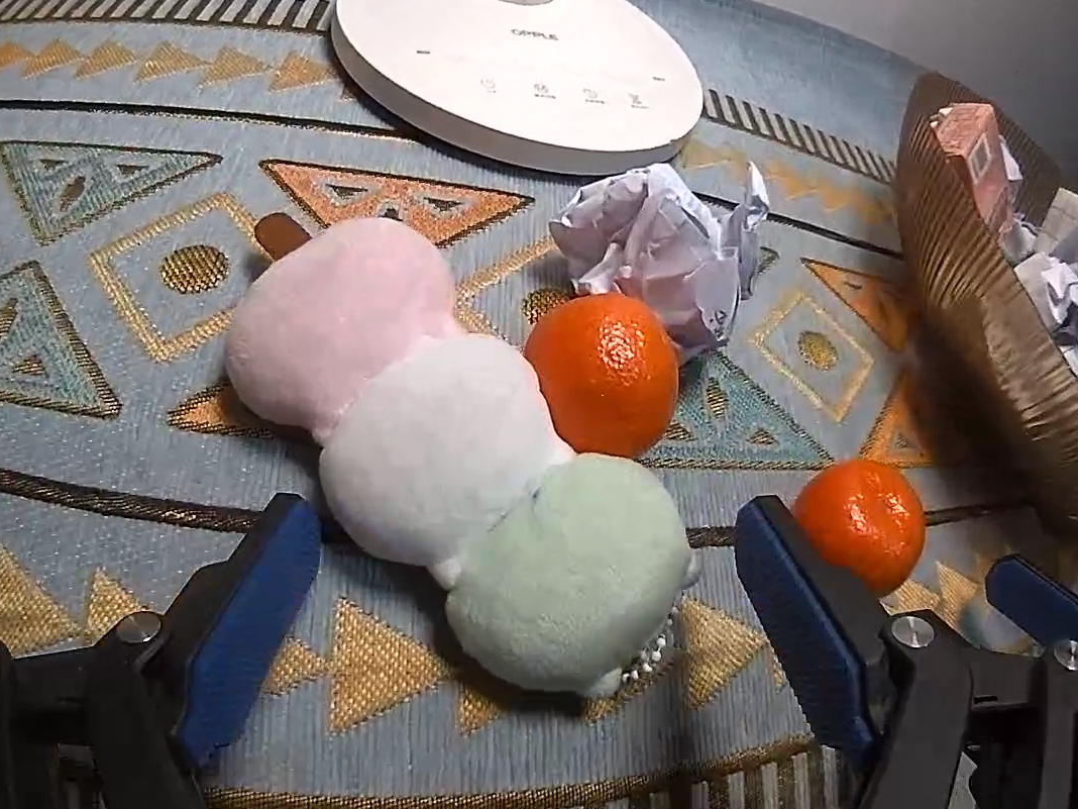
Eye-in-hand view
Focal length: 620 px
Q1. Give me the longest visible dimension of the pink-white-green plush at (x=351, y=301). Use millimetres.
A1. 53 mm

